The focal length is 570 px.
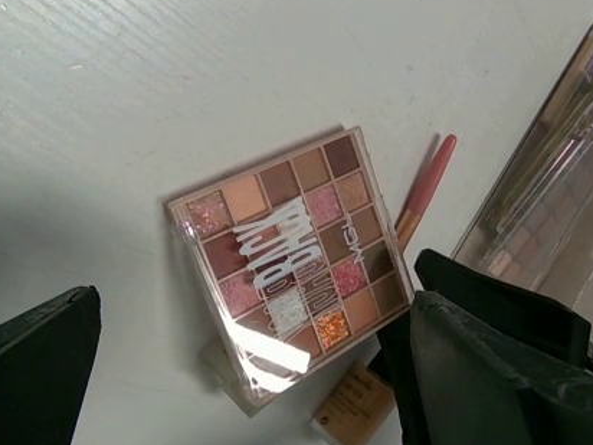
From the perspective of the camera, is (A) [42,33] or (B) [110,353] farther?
(B) [110,353]

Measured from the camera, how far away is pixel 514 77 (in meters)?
0.38

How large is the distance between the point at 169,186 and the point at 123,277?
0.147 ft

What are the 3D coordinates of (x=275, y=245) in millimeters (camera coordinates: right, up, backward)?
(-10, -11, -264)

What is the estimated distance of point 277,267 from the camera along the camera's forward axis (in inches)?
10.42

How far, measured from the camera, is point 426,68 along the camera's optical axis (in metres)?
0.32

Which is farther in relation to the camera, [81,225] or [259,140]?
[259,140]

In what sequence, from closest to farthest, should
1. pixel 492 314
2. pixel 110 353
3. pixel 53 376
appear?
pixel 53 376, pixel 110 353, pixel 492 314

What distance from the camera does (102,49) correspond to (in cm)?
20.5

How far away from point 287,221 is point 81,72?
0.367ft

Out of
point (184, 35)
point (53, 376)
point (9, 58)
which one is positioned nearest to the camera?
point (53, 376)

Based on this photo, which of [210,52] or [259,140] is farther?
[259,140]

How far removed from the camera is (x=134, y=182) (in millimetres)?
232

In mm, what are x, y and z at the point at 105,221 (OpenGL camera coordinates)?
(-79, 1, -230)

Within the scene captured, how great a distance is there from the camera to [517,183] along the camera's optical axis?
0.40 m

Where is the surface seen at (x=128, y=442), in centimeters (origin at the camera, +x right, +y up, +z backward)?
(-8.5, -11.2, -28.1)

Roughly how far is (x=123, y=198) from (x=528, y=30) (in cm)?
27.9

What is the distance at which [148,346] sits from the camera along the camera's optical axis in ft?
0.88

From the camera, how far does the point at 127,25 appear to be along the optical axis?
0.21 metres

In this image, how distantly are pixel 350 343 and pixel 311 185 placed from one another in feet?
0.27

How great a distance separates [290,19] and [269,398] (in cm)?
17.4

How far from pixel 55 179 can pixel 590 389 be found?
190mm

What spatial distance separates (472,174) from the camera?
0.39 meters
